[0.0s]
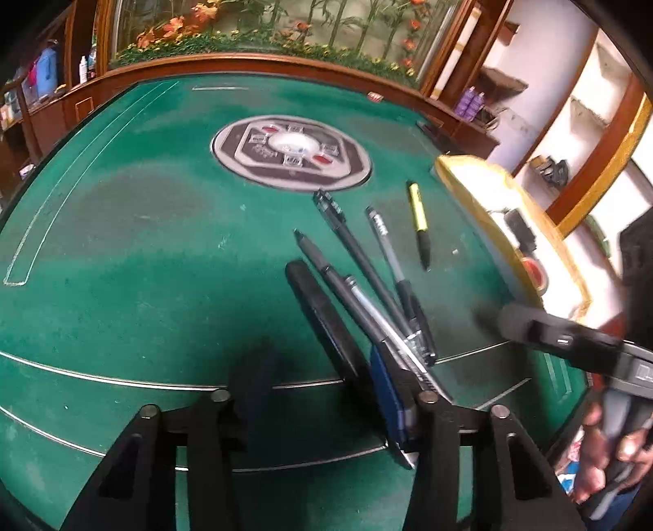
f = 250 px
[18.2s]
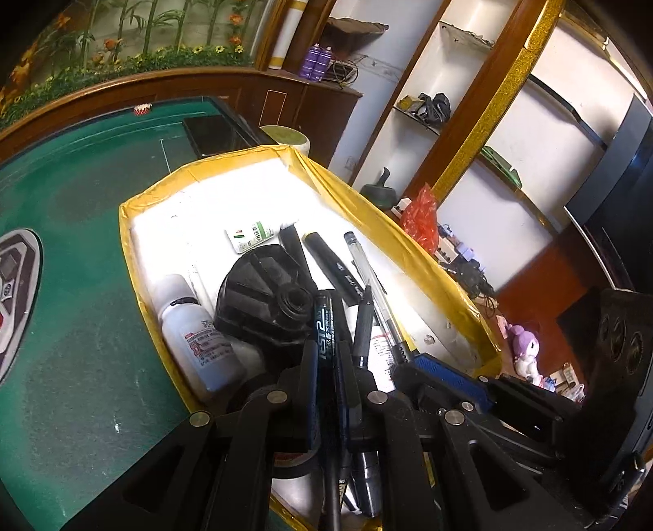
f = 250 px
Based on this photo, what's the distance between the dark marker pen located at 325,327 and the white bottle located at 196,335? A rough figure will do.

7 cm

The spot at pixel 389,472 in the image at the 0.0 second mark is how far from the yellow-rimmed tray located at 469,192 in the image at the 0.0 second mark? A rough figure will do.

31 cm

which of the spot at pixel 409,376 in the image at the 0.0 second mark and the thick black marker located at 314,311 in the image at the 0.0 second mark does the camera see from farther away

the thick black marker located at 314,311 in the image at the 0.0 second mark

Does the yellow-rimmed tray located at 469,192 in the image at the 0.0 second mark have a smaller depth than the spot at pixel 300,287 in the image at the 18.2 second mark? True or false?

false

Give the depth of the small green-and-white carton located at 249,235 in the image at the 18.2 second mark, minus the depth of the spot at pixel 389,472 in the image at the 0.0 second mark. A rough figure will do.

7 cm

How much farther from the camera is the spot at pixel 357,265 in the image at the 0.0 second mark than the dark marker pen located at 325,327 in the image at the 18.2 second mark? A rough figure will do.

6 cm

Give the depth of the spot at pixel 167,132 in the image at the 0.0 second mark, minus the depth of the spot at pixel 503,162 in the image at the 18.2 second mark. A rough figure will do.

-53 cm

